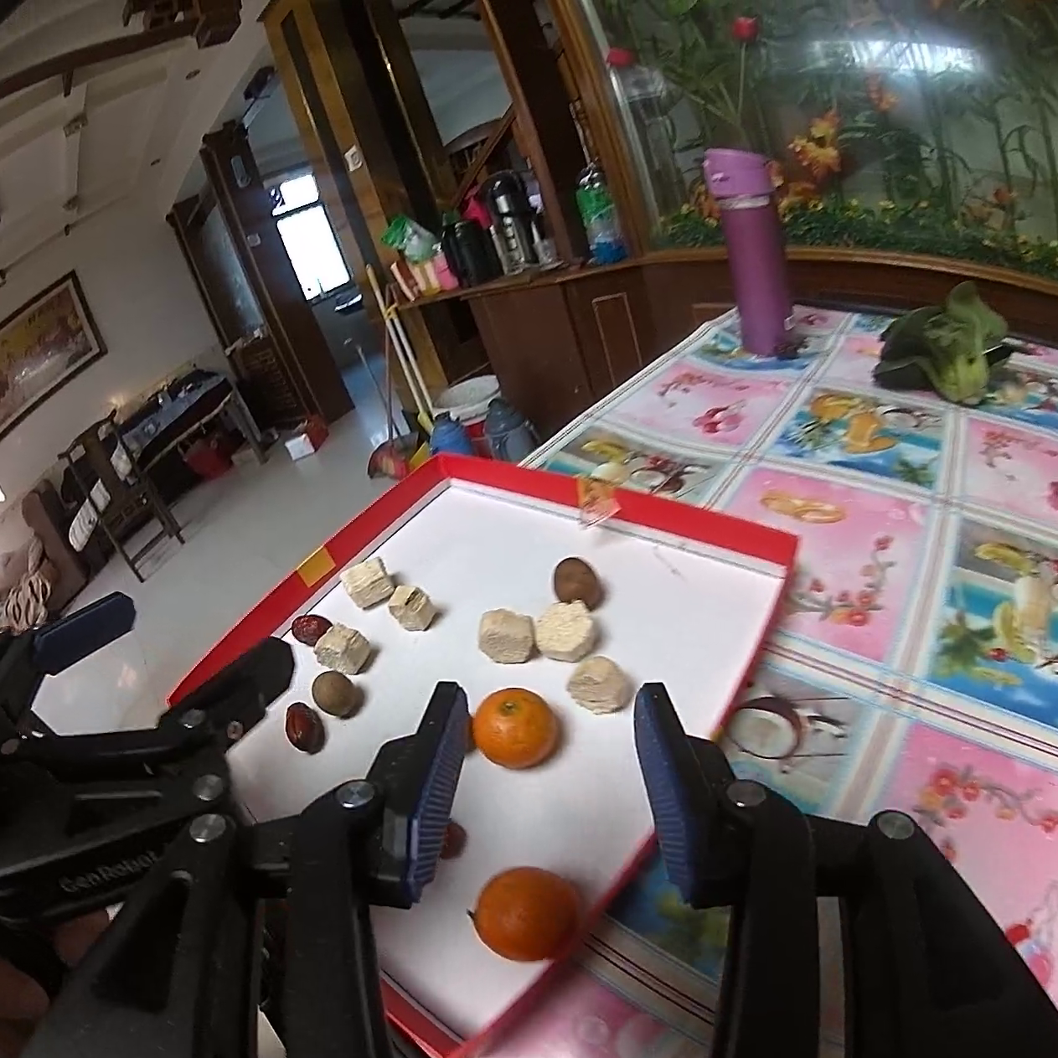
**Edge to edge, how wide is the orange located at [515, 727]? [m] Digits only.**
0.034

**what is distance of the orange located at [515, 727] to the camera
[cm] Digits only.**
18.6

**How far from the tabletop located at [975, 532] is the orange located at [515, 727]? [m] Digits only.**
0.271

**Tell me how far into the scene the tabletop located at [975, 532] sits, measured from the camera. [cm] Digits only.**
22.2

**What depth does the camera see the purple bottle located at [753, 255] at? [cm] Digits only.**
40.9

